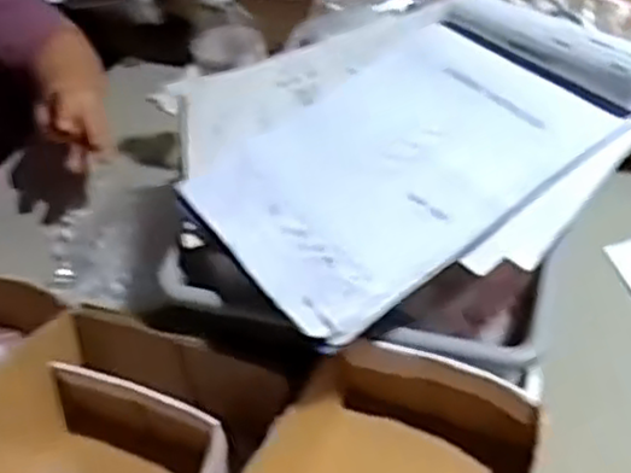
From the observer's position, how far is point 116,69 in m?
1.19

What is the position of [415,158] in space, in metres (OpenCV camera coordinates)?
(0.074, -0.058, 0.630)

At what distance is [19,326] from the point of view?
0.81 metres

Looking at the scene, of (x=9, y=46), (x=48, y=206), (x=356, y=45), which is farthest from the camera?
(x=9, y=46)

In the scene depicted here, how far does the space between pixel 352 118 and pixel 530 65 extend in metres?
0.15

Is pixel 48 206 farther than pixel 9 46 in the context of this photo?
No

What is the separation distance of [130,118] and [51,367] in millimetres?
506

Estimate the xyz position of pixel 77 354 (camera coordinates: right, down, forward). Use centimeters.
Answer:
(-18.9, 9.4, 70.3)

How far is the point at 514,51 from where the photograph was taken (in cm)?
66.6

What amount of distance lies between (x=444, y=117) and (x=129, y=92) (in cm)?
61.2

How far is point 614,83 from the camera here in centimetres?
60.0

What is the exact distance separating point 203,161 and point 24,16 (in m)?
0.53

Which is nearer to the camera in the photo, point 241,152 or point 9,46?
point 241,152

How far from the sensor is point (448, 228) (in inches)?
22.40

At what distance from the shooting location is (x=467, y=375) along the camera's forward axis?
0.57 m

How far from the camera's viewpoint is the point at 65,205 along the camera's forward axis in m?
0.97

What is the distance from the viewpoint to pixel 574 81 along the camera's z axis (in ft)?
2.05

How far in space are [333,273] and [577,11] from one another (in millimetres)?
410

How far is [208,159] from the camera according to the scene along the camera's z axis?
0.70 metres

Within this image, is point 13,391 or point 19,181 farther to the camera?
point 19,181

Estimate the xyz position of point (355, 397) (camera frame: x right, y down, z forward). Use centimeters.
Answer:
(3.0, 11.9, 63.2)

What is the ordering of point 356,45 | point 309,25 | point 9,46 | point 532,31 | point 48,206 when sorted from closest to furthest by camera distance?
point 532,31 → point 356,45 → point 309,25 → point 48,206 → point 9,46

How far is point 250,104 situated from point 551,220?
0.999 ft
